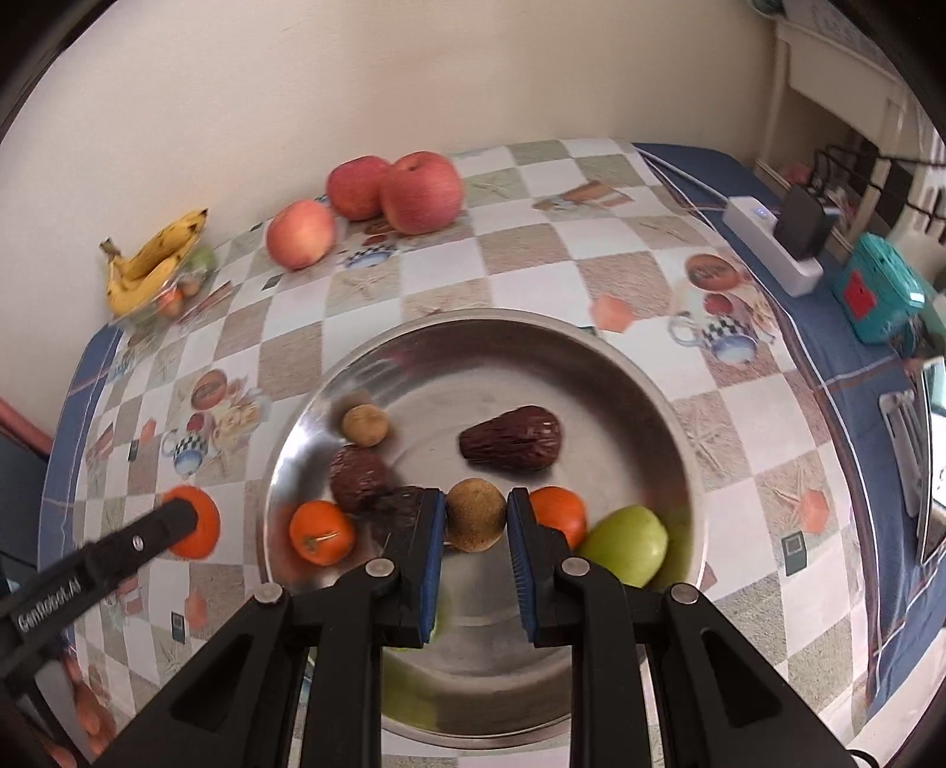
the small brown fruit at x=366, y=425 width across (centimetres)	2.6
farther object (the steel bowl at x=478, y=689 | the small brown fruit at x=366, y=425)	small brown fruit
